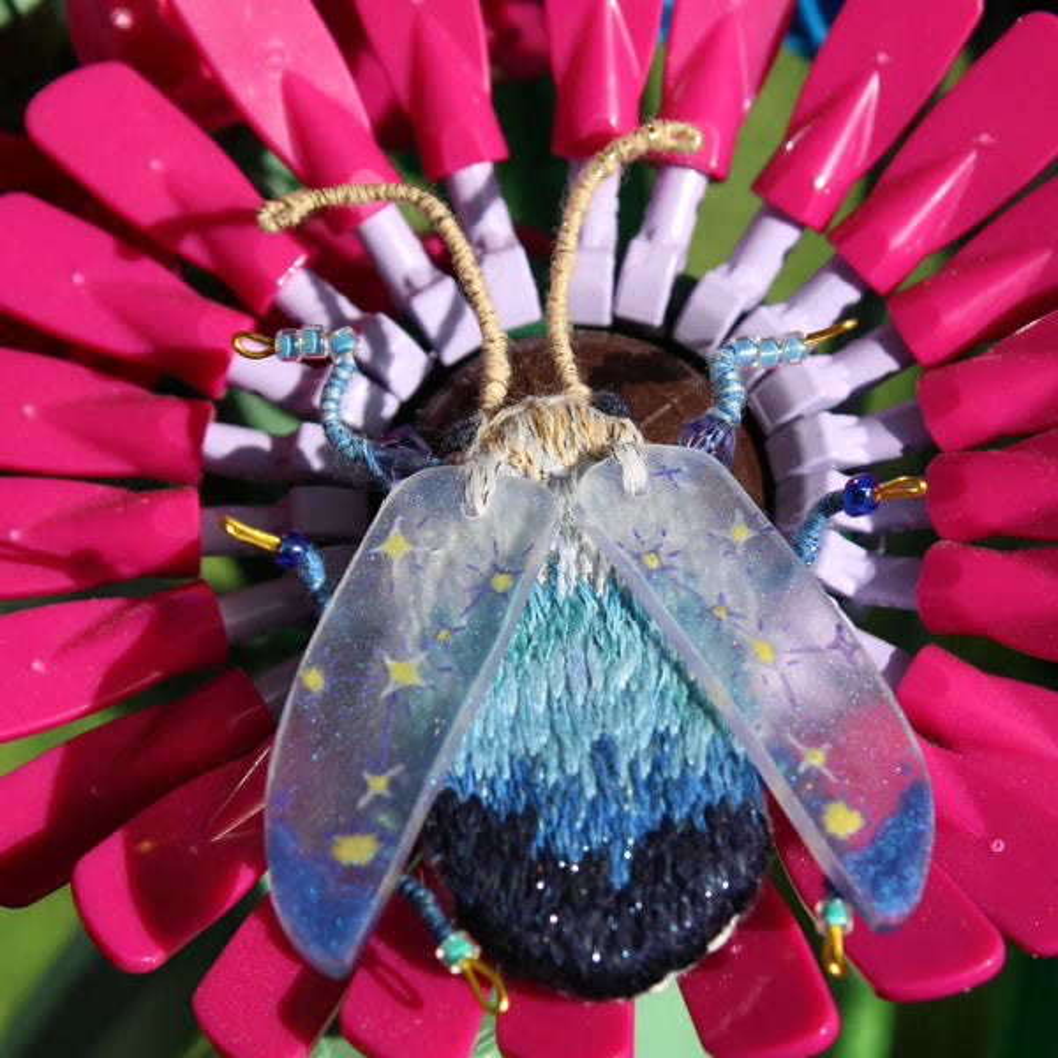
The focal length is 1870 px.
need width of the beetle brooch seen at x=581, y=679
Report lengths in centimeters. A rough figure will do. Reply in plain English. The estimated width of the beetle brooch seen at x=581, y=679 is 4 cm.
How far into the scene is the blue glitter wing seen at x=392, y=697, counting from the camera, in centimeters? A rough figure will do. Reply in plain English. Looking through the camera, the blue glitter wing seen at x=392, y=697 is about 12 cm away.
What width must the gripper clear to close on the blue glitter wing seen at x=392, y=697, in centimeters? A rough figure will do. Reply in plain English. The real-world width of the blue glitter wing seen at x=392, y=697 is close to 1 cm.
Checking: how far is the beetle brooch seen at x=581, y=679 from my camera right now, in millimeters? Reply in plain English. The range from the camera to the beetle brooch seen at x=581, y=679 is 117 mm.
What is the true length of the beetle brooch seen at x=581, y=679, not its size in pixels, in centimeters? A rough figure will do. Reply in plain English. The estimated length of the beetle brooch seen at x=581, y=679 is 5 cm.
